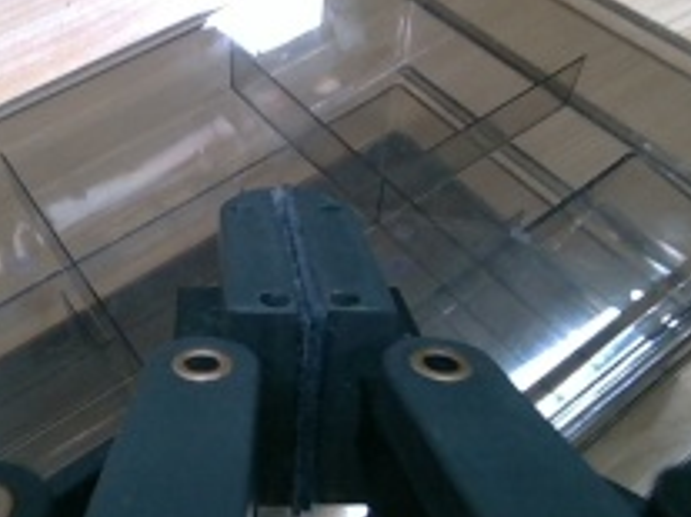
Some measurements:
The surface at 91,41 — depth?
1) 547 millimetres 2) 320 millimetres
2
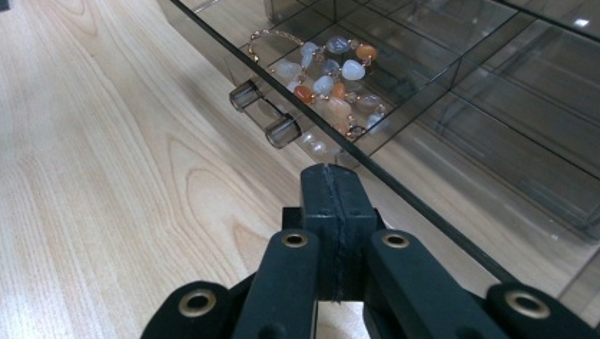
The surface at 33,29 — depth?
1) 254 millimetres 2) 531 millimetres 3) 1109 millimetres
1
